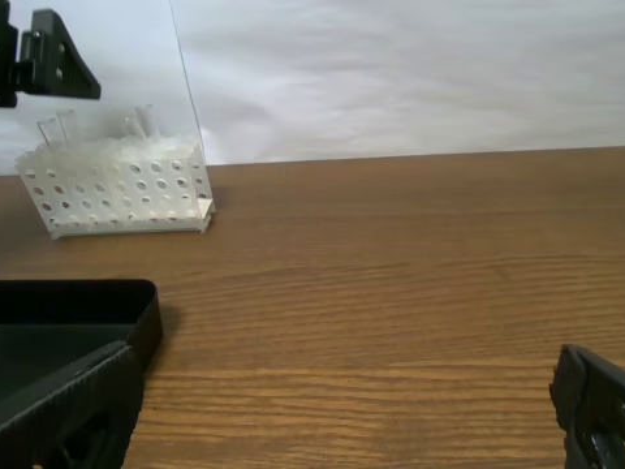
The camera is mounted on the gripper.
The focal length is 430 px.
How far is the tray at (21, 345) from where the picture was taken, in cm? Around 35.9 cm
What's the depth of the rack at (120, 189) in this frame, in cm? Around 46.6 cm
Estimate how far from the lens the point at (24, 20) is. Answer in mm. Around 562 mm
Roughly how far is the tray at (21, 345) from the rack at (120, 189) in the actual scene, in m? Around 0.177 m
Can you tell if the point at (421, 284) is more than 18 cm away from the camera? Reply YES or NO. YES
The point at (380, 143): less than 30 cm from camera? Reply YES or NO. NO
